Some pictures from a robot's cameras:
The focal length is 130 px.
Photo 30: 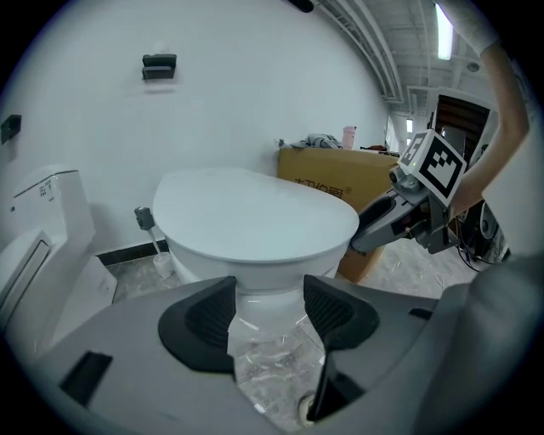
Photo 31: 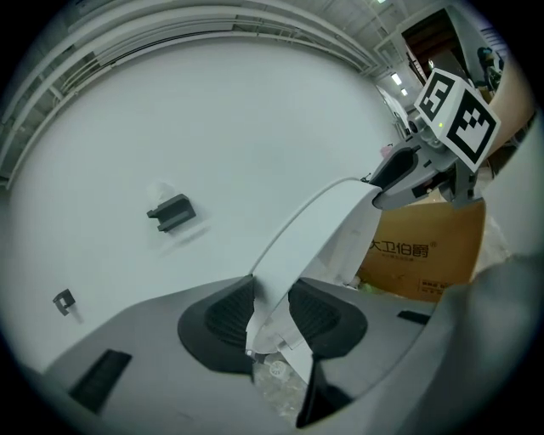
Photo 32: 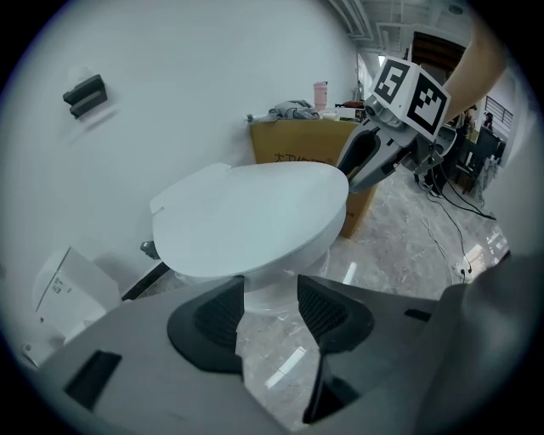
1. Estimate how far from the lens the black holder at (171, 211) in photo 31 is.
about 491 mm
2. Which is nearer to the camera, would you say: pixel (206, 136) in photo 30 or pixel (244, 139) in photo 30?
pixel (206, 136) in photo 30
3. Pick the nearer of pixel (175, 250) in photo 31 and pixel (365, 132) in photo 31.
pixel (175, 250) in photo 31
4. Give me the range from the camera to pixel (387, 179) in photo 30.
about 406 mm
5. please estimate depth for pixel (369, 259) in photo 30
about 528 mm
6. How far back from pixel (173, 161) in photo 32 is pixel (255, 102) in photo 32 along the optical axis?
about 163 mm
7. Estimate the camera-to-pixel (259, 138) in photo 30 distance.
about 788 mm
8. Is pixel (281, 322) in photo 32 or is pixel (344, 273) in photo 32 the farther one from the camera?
pixel (344, 273) in photo 32
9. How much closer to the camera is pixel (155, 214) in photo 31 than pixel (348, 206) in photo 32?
237 mm
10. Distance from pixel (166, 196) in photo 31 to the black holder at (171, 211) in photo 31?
about 86 mm
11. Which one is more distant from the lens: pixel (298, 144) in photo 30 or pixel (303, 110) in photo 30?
pixel (303, 110) in photo 30
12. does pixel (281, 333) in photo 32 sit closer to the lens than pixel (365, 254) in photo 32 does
yep
